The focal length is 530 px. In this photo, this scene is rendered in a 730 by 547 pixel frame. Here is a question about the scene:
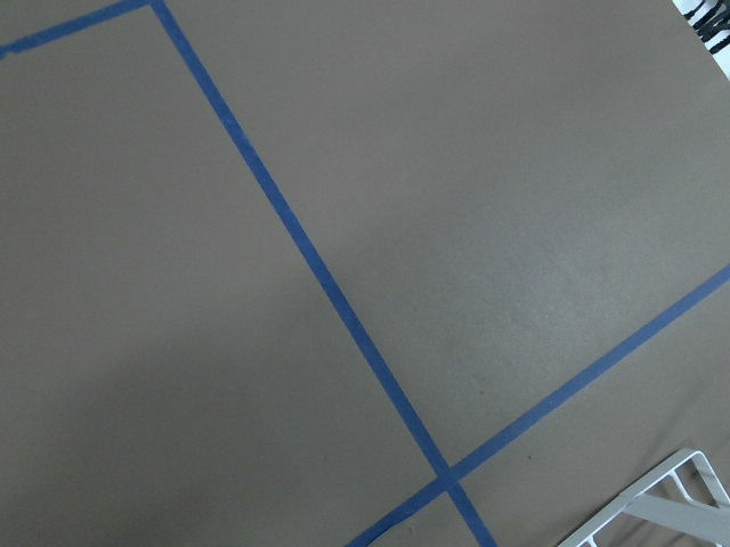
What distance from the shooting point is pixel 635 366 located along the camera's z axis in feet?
1.274

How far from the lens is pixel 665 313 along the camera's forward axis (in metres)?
0.402

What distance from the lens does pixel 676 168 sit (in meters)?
0.432

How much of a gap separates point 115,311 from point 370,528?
20.9 centimetres

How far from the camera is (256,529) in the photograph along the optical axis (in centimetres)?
31.8

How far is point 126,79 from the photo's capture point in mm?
359

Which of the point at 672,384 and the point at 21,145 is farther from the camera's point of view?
the point at 672,384

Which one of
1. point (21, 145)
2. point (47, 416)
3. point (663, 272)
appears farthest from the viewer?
point (663, 272)

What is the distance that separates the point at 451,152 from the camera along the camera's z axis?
0.395m

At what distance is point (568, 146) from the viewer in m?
0.416

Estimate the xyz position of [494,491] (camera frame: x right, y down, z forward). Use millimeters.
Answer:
(85, 146, 350)

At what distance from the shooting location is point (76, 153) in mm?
343

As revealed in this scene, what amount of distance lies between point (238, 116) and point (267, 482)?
0.244m

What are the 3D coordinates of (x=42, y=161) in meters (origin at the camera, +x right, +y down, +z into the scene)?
(-0.208, -0.071, 0.338)

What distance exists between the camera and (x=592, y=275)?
1.302ft

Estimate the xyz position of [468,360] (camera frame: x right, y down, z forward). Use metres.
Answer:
(0.071, 0.062, 0.365)

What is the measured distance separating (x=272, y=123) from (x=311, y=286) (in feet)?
0.394

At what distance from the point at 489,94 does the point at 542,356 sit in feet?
0.671

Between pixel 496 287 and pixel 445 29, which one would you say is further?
pixel 445 29

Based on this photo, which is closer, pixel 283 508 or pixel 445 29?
pixel 283 508

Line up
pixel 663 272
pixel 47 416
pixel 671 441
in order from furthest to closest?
pixel 663 272 > pixel 671 441 > pixel 47 416

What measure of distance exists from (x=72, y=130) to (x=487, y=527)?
0.376 m

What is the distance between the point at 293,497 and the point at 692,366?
30.8cm
